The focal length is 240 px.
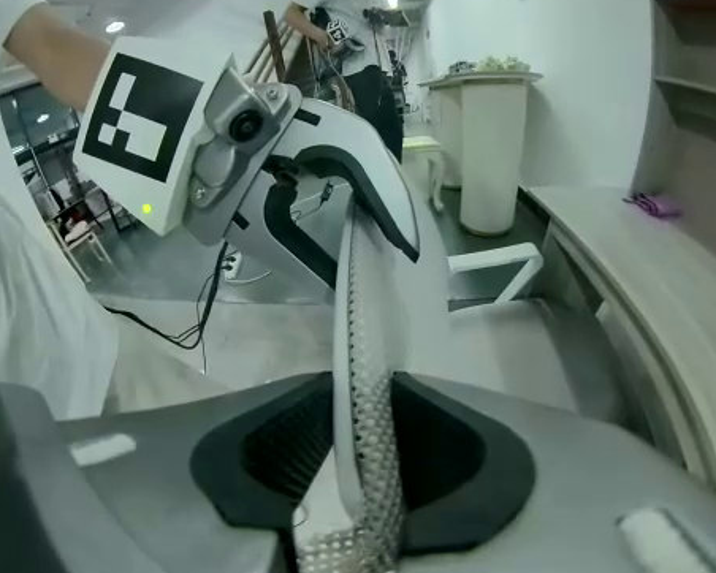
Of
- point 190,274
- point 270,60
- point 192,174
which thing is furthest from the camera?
point 270,60

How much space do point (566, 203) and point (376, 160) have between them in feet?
2.013

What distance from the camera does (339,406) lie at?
0.308ft

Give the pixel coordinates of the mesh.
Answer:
[366, 326]

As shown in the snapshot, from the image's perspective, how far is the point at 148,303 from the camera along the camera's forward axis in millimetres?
1227

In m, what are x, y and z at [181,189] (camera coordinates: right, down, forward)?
(-0.094, -0.049, 0.104)

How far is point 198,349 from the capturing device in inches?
39.66

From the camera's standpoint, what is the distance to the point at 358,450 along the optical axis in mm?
80

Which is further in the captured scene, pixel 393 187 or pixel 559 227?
pixel 559 227

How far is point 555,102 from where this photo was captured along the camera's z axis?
0.727 metres

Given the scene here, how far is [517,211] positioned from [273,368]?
5.011ft

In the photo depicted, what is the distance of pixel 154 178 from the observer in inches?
3.54

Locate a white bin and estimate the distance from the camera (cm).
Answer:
(491, 151), 86.4 cm

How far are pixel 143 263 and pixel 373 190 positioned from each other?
224.3 centimetres

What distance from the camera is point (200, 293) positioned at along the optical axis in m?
1.172

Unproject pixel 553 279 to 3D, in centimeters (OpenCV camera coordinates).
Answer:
(59.8, -0.8, 61.5)

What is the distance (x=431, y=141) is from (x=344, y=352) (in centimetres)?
145.3

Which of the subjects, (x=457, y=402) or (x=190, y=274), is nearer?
(x=457, y=402)

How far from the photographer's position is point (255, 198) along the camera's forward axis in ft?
0.404
